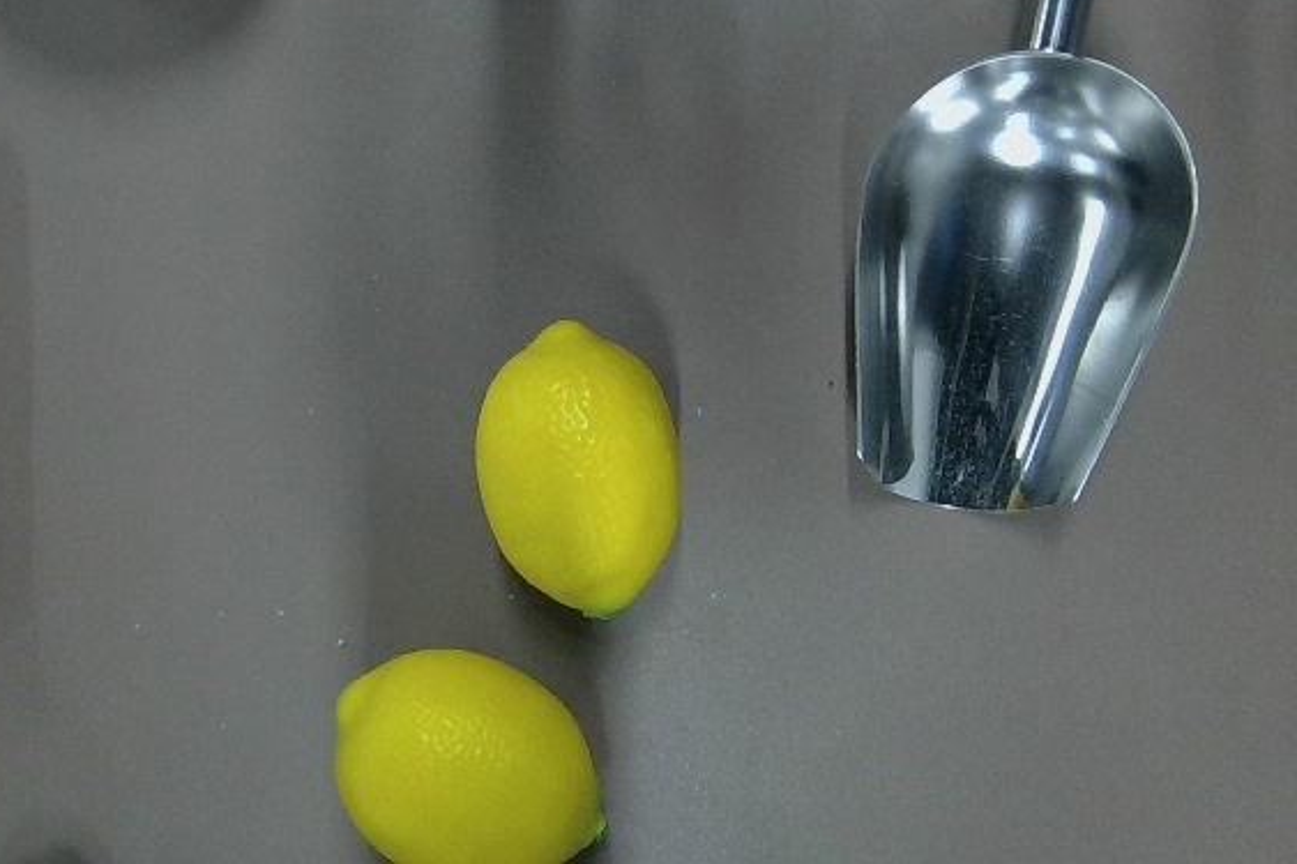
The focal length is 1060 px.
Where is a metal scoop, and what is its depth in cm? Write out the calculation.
Position in the image: (1028, 206)
Opposite edges: (929, 91), (1194, 197)
Span in the image = sqrt((1194 - 929)**2 + (197 - 91)**2) = 285 px
Real span ~ 8.4 cm
Depth = focal length * real span / span in the image = 1060 * 8.4 / 285 = 31.2 cm
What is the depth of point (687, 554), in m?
0.371
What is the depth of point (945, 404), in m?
0.344
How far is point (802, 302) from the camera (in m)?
0.370
